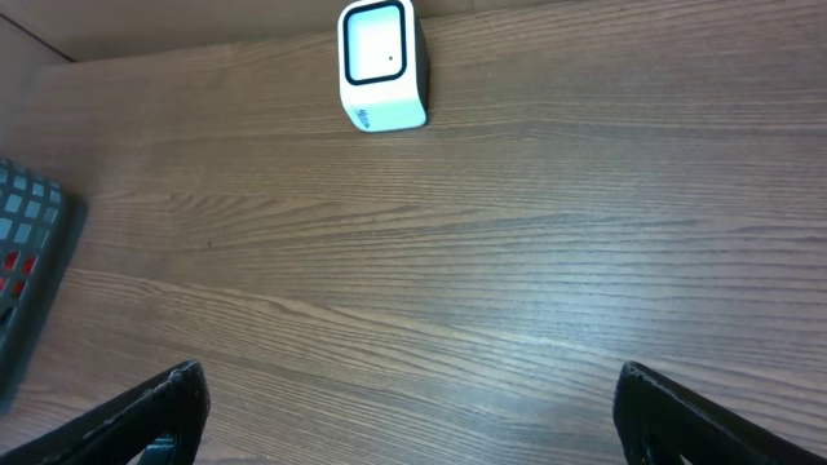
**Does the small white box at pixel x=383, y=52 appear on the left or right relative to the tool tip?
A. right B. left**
B

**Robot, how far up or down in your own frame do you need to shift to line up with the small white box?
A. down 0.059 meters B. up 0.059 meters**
B

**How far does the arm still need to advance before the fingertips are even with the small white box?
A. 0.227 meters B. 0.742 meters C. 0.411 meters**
C

